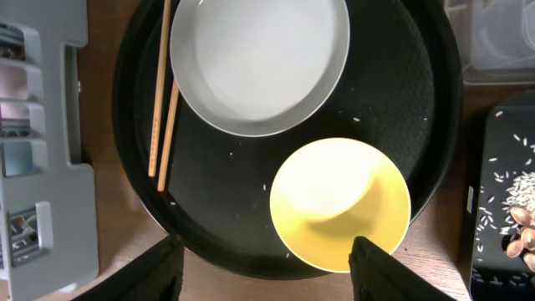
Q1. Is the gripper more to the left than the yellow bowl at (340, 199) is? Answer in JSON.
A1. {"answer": true}

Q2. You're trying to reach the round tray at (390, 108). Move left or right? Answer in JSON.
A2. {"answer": "right"}

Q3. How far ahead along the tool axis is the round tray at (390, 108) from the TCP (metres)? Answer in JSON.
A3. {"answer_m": 0.184}

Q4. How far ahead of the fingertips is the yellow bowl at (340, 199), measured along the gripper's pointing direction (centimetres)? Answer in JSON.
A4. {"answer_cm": 16.1}

